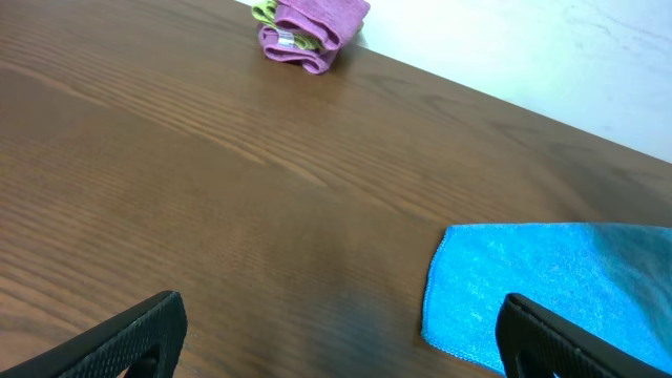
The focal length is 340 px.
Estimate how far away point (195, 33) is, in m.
0.463
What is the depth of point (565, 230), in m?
0.372
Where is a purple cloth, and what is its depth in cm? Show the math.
Pixel: (330, 19)
Opposite edges: (277, 25), (359, 25)
Apparent span = 359 − 277 = 82 px
True span ≈ 10.8 cm
Distance from the camera = focal length × true span / apparent span = 340 × 10.8 / 82 = 44.8 cm
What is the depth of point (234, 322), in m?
0.218
